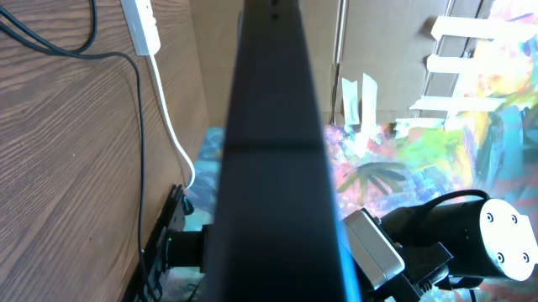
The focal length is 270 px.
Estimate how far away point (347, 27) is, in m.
0.81
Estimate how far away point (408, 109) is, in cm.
95.5
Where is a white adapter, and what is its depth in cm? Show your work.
Location: (150, 36)
Endpoints: (129, 29), (155, 22)
Size in pixels = sqrt((155 - 129)**2 + (29 - 22)**2) = 27 px
Real size ~ 4.6 cm
Distance from the camera = focal length * real size / size in pixels = 270 * 4.6 / 27 = 46.0 cm
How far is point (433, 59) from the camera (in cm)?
86.7
